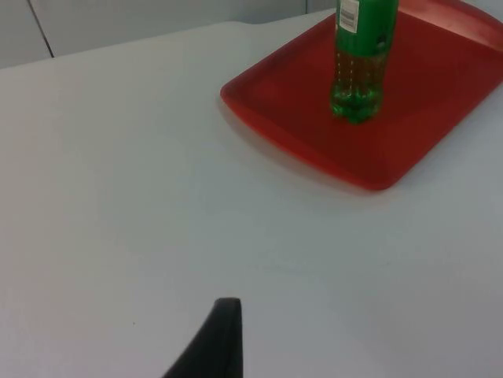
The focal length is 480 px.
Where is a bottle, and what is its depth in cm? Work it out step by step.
Location: (365, 23)
Edges: (335, 58), (386, 62)
Span in pixels = √((386 - 335)² + (62 - 58)²) = 51 px
Real span ≈ 5.5 cm
Depth = focal length × real span / span in pixels = 480 × 5.5 / 51 = 51.8 cm
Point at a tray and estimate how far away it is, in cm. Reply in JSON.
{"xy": [446, 55], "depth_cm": 66.2}
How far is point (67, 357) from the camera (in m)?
0.412
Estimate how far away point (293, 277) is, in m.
0.452
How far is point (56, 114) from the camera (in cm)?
62.4
